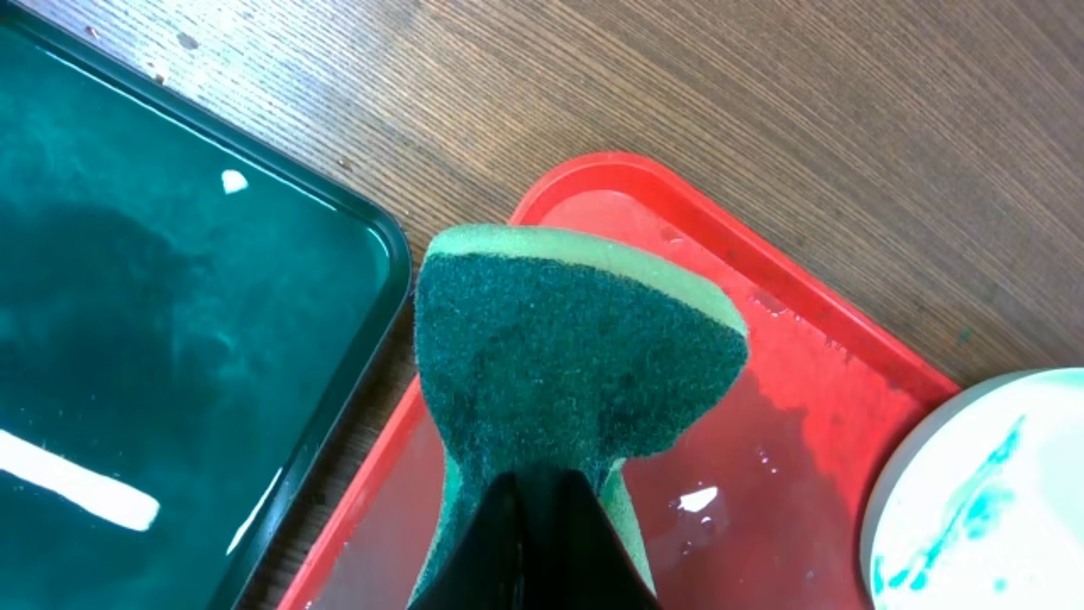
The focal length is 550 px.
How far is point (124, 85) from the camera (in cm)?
19.8
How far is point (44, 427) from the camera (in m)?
0.205
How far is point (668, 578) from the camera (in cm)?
27.6
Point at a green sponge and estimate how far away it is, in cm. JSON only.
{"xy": [581, 339], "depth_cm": 9.0}
